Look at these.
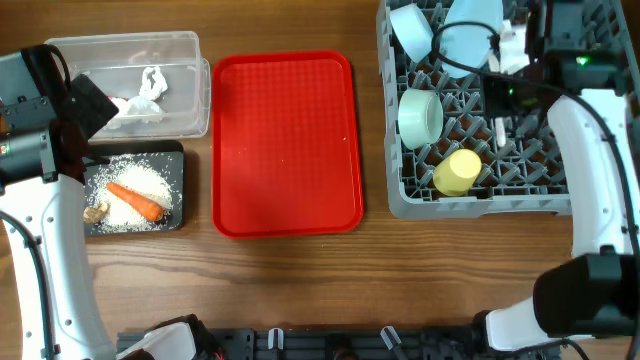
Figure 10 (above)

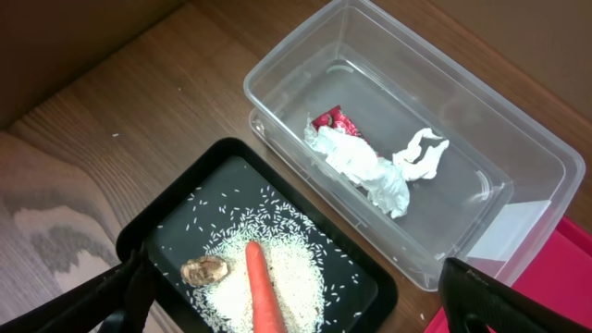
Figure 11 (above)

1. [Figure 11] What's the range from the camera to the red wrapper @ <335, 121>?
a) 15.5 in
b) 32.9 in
a
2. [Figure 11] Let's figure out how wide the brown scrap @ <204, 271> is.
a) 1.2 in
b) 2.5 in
a
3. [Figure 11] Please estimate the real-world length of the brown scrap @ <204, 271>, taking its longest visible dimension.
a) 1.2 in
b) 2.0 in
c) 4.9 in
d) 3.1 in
b
